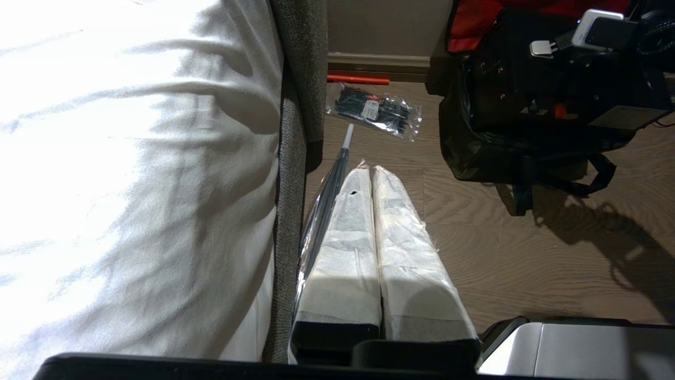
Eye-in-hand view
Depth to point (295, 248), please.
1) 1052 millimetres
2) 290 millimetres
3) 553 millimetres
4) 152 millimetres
3
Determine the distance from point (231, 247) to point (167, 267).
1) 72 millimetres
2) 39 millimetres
1
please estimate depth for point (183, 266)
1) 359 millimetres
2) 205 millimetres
2
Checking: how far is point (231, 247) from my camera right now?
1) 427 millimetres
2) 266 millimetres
2
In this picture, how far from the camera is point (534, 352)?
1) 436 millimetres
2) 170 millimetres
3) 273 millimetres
1
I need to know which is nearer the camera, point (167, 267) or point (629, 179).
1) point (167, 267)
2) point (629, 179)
1
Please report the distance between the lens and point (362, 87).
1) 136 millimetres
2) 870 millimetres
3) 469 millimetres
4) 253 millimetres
2
